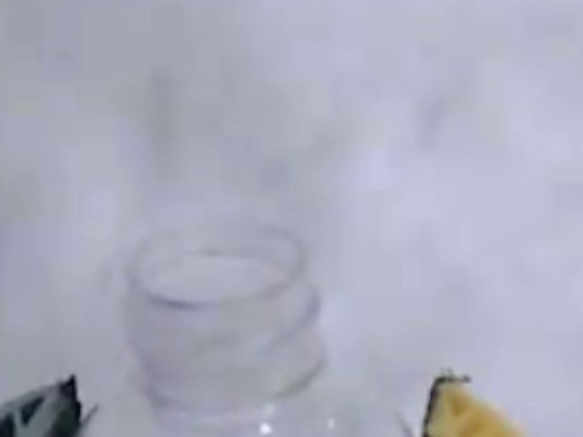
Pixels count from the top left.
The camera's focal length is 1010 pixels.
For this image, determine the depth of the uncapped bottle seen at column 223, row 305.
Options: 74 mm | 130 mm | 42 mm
130 mm
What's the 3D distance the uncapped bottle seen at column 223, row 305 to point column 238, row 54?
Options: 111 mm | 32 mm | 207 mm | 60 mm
32 mm
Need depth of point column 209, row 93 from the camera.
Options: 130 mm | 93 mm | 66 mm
130 mm
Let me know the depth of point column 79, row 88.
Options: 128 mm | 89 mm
128 mm
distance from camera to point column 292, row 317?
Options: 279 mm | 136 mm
136 mm
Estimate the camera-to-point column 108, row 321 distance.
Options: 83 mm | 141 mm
141 mm
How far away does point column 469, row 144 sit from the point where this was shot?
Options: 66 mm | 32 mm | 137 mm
137 mm
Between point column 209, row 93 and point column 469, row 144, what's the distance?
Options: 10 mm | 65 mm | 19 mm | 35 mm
35 mm
